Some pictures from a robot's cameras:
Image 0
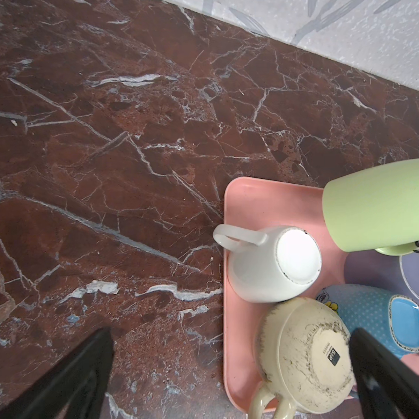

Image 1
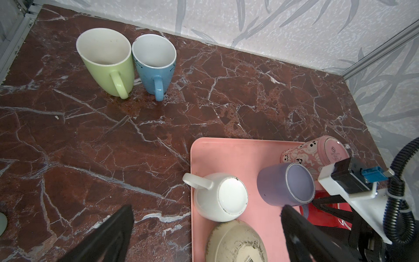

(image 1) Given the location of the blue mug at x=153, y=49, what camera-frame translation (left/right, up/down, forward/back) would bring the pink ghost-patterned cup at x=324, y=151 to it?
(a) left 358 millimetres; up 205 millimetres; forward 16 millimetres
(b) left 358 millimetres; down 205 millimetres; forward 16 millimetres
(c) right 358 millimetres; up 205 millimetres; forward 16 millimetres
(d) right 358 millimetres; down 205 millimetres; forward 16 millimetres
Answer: (a)
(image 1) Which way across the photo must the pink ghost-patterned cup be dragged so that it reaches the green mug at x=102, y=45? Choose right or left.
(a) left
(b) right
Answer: (a)
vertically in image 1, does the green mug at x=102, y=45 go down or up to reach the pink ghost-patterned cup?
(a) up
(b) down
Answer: (b)
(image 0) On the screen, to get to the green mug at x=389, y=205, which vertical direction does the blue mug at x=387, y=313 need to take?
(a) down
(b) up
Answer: (b)
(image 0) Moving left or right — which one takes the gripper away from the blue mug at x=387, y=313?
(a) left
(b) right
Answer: (a)
